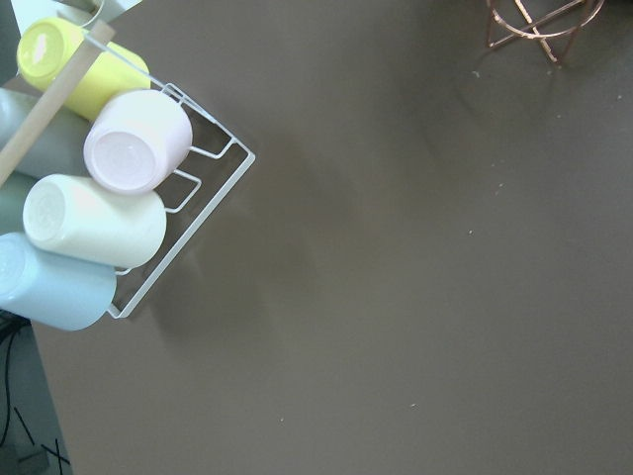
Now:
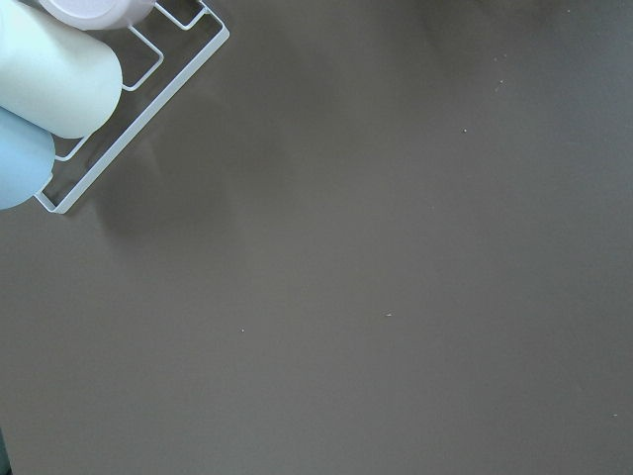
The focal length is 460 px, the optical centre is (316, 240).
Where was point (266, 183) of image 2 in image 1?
[294, 286]
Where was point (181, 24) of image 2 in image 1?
[213, 154]
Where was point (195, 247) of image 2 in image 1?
[235, 345]
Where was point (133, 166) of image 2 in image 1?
[181, 274]
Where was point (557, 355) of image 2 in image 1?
[573, 444]
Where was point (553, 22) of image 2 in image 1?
[544, 127]
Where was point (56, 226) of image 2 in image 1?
[121, 329]
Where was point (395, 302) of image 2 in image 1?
[415, 393]
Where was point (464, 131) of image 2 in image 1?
[468, 232]
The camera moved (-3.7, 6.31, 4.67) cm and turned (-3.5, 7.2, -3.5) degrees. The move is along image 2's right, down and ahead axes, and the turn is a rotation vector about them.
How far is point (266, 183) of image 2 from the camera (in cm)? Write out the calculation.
Same point in image 1: (294, 286)
Lens distortion: small
Corrected for the turn = (294, 286) rotated by (3.5, -7.2, 3.5) degrees = (234, 255)
Disparity in y = 255 - 183 = 72 px
Pixels from centre = 255 - 240 = 15 px
Depth = (focal length * move down - pixels from centre * move ahead) / disparity = (460 * 6.31 - 15 * 4.67) / 72 = (2902.6 - 70.05) / 72 = 2832.55 / 72 = 39.3 cm
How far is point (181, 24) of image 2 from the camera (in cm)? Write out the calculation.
Same point in image 1: (213, 154)
Lens distortion: small
Corrected for the turn = (213, 154) rotated by (3.5, -7.2, 3.5) degrees = (155, 112)
Disparity in y = 112 - 24 = 88 px
Pixels from centre = 112 - 240 = -128 px
Depth = (focal length * move down - pixels from centre * move ahead) / disparity = (460 * 6.31 - (-128) * 4.67) / 88 = (2902.6 - (-597.76)) / 88 = 3500.36 / 88 = 39.8 cm
